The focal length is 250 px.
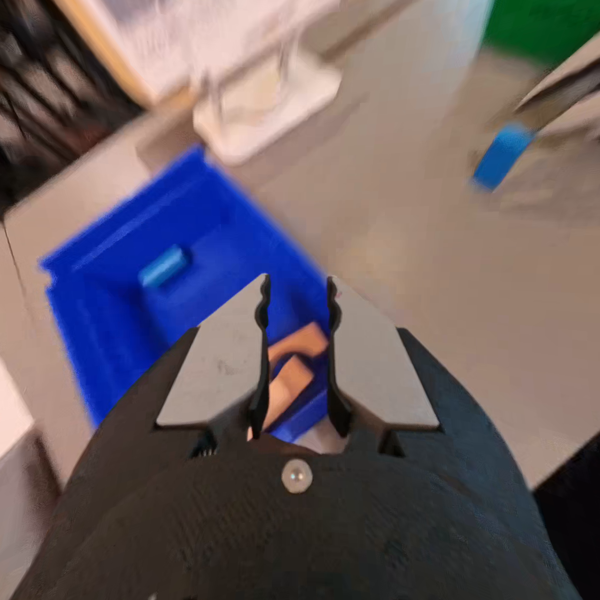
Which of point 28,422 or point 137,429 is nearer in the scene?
point 137,429

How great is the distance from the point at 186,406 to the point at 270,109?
0.480m

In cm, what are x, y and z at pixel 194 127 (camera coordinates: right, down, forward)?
(-18.6, -30.5, 44.4)

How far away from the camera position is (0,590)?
10.39 inches

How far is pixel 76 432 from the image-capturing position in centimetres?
30.7

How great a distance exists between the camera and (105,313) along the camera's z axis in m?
0.286

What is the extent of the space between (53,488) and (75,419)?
72 millimetres

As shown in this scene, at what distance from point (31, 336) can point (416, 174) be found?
1.916 ft

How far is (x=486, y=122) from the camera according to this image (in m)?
0.333

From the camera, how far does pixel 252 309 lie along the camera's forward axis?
0.103 m

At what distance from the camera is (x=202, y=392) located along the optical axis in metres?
0.070

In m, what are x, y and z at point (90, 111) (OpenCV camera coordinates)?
(-1.556, -1.405, 1.872)

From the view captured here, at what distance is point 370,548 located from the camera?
4.1cm

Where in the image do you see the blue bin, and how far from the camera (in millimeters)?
(107, 308), 294 millimeters

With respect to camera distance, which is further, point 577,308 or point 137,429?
point 577,308

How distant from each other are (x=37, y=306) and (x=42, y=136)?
1.940 m

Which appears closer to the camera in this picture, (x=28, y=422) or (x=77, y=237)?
(x=77, y=237)

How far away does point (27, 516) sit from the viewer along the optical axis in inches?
11.02
